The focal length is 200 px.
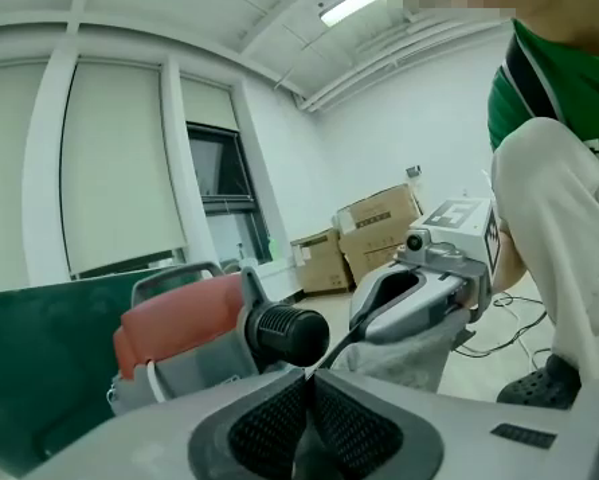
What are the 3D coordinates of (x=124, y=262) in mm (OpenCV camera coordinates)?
(-1165, 112, 1108)

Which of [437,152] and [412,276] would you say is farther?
[437,152]

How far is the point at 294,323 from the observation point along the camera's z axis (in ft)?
0.514

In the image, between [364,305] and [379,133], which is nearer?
[364,305]

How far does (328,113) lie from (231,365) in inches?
141.24

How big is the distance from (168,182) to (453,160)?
10.025ft

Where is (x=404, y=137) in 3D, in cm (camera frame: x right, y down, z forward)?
(138.6, -140.8, 245.7)

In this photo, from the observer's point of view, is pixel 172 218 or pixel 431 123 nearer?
pixel 172 218

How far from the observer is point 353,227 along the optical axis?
1.429 m

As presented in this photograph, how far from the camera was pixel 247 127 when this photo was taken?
209.7cm

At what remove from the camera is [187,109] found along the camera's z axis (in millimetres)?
1699

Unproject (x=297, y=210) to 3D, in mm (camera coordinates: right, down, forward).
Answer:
(-22, -319, 2187)

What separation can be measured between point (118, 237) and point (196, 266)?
1.266 metres

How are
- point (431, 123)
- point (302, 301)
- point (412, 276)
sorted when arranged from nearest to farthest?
point (412, 276)
point (302, 301)
point (431, 123)

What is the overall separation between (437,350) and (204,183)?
2.022 m

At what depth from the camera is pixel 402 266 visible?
0.676 feet

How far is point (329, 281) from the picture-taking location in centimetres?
163.2

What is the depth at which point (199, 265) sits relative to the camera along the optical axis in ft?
0.969

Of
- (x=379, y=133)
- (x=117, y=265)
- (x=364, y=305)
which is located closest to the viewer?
(x=364, y=305)

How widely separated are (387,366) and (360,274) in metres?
1.404

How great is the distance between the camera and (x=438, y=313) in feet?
0.455

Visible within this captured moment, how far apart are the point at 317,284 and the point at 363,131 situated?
2.356 m

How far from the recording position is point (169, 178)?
144.5 centimetres
